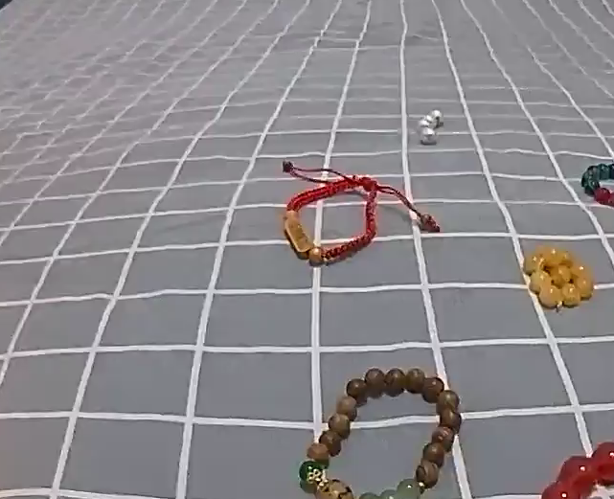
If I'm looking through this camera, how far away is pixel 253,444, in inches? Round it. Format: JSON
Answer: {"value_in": 8}
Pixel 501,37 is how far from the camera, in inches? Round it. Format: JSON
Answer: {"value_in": 27}
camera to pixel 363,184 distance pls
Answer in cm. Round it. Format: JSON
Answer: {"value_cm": 34}
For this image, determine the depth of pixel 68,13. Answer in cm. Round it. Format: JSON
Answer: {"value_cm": 96}
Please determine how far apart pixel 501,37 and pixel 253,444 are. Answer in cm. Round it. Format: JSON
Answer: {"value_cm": 64}
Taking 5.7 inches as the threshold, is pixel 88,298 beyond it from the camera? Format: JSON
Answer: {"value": true}
